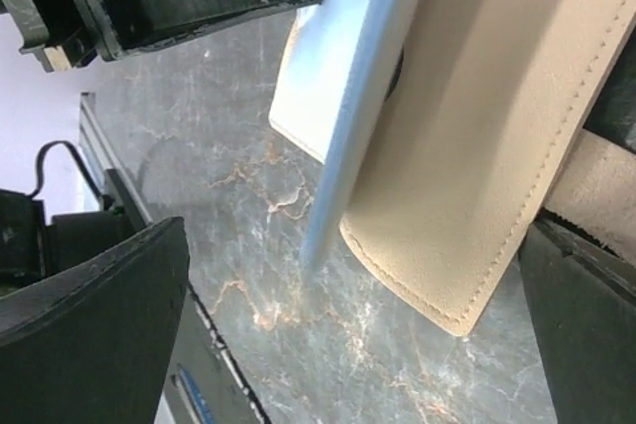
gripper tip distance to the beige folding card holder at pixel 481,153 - 0.038 m.
